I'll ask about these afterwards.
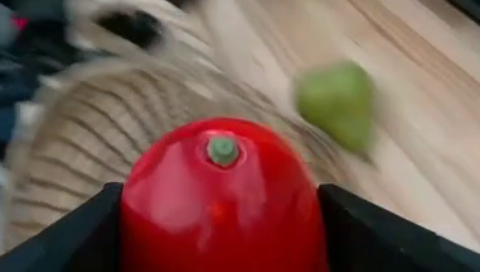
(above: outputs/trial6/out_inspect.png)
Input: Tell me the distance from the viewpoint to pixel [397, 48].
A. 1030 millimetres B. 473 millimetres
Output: B. 473 millimetres
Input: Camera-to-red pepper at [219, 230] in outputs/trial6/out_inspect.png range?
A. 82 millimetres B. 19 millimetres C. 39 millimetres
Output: A. 82 millimetres
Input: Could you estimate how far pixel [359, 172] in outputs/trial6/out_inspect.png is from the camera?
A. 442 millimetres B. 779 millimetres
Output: A. 442 millimetres
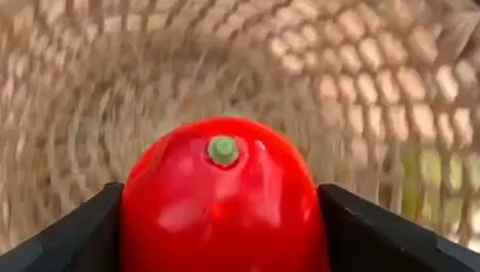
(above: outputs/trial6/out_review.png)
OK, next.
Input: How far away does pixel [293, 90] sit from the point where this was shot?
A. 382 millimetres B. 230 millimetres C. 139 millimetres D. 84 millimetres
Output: A. 382 millimetres
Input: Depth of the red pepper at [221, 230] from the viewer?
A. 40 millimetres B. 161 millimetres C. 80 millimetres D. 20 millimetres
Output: C. 80 millimetres
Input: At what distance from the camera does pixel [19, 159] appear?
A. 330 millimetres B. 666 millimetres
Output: A. 330 millimetres
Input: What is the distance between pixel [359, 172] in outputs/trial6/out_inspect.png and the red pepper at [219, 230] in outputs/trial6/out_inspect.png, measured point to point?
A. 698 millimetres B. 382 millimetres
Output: B. 382 millimetres
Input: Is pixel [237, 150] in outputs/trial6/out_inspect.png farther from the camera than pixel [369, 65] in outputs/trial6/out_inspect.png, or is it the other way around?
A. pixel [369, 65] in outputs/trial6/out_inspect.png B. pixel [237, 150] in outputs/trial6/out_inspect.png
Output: A. pixel [369, 65] in outputs/trial6/out_inspect.png
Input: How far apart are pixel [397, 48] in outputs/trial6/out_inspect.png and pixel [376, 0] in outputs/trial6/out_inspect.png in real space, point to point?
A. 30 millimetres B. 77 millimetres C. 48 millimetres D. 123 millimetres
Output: B. 77 millimetres
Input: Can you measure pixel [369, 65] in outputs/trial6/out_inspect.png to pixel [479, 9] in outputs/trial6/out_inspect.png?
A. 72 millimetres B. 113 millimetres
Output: B. 113 millimetres
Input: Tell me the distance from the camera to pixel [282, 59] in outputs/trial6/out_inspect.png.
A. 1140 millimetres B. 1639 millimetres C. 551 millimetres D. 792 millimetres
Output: C. 551 millimetres
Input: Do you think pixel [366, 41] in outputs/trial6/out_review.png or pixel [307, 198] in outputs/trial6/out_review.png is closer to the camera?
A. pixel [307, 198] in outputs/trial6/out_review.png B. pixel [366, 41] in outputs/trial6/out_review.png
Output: A. pixel [307, 198] in outputs/trial6/out_review.png
